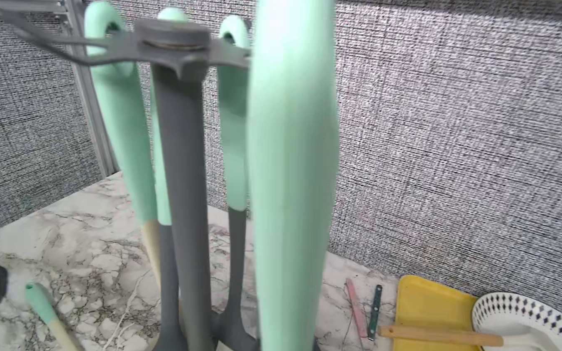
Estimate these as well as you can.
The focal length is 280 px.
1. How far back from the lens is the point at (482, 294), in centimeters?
51.1 cm or so.
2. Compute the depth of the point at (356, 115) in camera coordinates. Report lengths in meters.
Maybe 0.506 m.
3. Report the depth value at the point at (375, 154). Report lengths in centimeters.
Estimated at 51.5 cm.
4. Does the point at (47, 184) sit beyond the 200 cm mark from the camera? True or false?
False.
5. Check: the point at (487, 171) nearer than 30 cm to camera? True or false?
False.
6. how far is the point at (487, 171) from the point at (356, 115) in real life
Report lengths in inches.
About 8.9 in.
